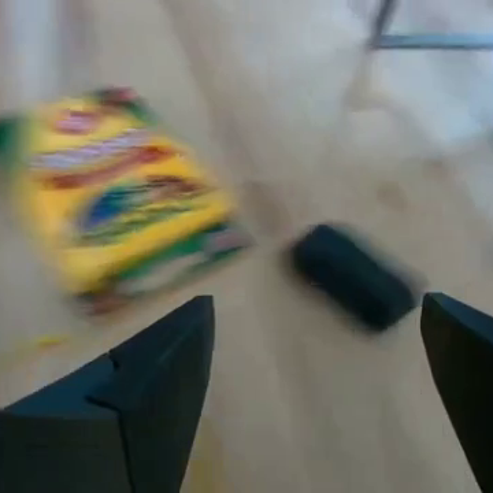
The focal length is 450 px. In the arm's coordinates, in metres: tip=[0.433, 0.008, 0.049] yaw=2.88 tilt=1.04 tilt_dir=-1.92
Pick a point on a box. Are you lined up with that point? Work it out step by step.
Box: pixel (117, 199)
Spot straight below the gripper: (289, 410)
Gap right in the image: about -0.076 m
Gap up in the image: about 0.077 m
Image right, in the arm's axes = (cos(yaw), sin(yaw)) = (cos(2.88), sin(2.88)) = (-0.966, 0.259)
Image up, in the arm's axes = (-sin(yaw), cos(yaw)) = (-0.259, -0.966)
Move = gap right * image right + gap up * image up = -0.076 * (-0.966, 0.259) + 0.077 * (-0.259, -0.966) = (0.053, -0.094) m
Target = tip + move = (0.433, 0.008) + (0.053, -0.094) = (0.486, -0.086) m
Length of the move = sqrt(0.053^2 + (-0.094)^2) = 0.108 m
Lined up (within 0.02 m)? 0.108 >= 0.02, so no
